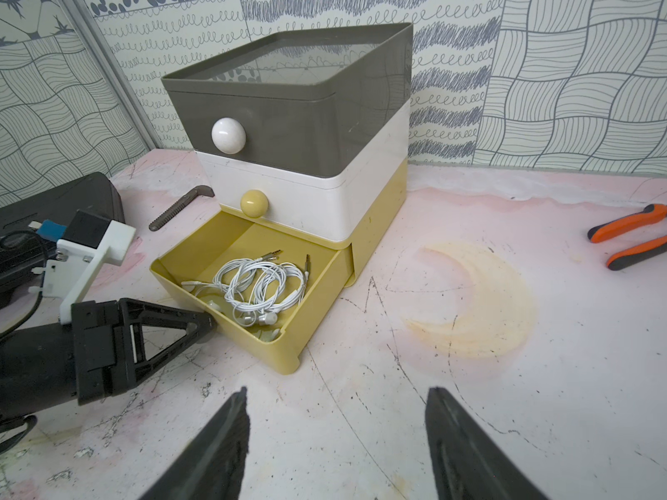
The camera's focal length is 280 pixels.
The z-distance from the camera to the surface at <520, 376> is 25.2 centimeters.
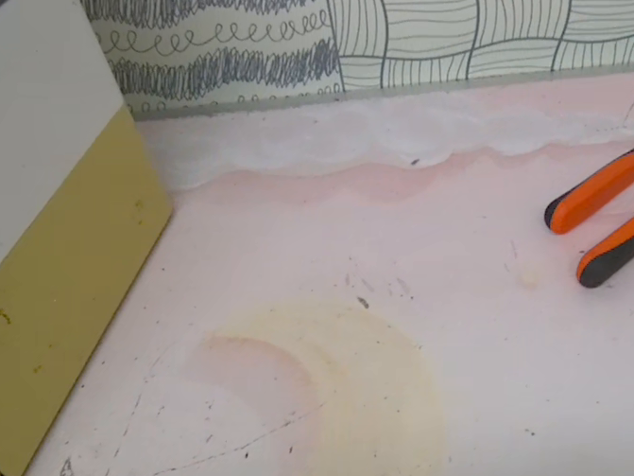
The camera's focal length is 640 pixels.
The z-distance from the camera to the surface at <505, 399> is 28.1 centimeters.
